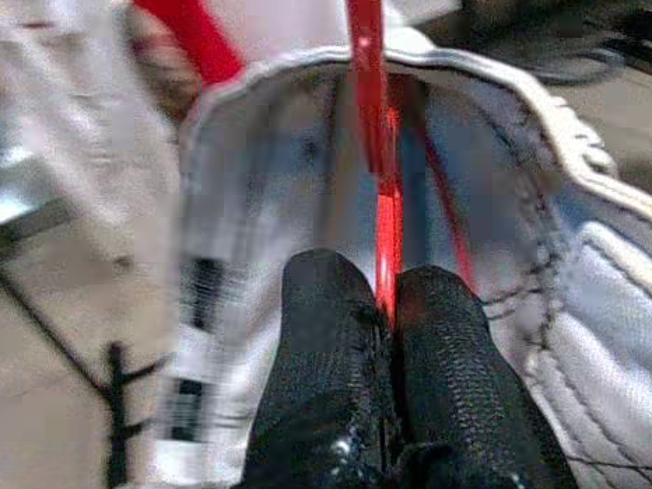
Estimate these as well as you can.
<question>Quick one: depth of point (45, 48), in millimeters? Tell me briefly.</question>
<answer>The camera is separated from point (45, 48) by 629 millimetres.</answer>
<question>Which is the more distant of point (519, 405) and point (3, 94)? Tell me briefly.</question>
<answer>From the camera's viewpoint, the farther of point (519, 405) and point (3, 94) is point (3, 94).</answer>
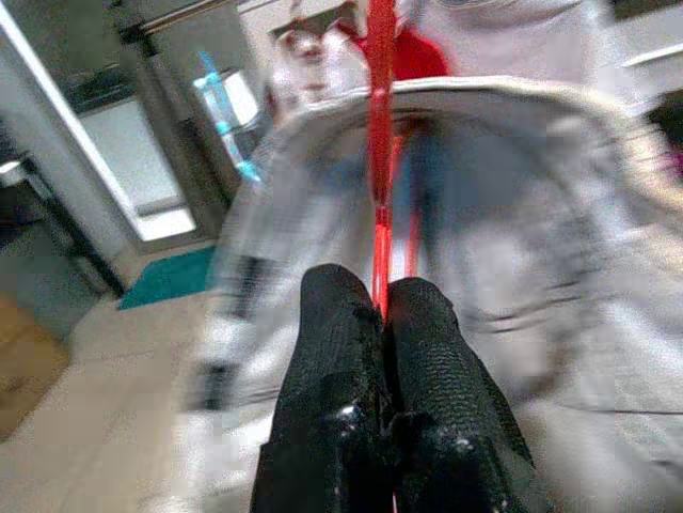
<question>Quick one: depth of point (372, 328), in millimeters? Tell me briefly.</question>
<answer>The camera is separated from point (372, 328) by 71 millimetres.</answer>
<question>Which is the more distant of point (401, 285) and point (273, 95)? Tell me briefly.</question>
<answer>From the camera's viewpoint, the farther of point (401, 285) and point (273, 95) is point (273, 95).</answer>
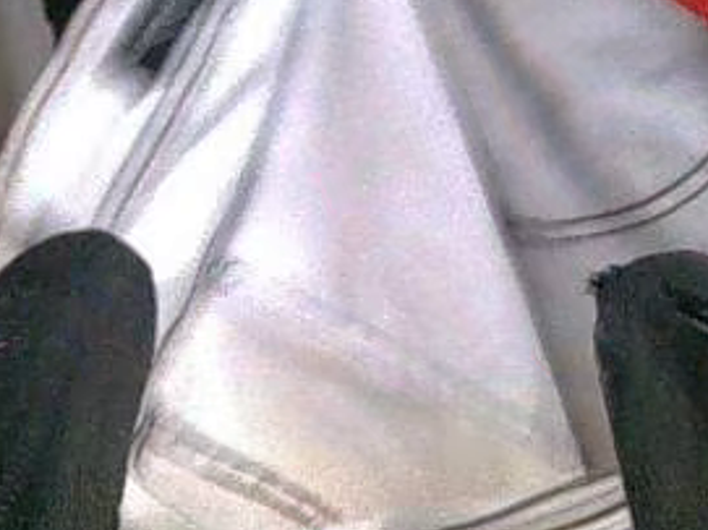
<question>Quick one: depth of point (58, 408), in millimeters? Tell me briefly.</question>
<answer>The camera is separated from point (58, 408) by 73 millimetres.</answer>
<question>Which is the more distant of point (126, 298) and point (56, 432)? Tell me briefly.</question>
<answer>From the camera's viewpoint, the farther of point (126, 298) and point (56, 432) is point (126, 298).</answer>
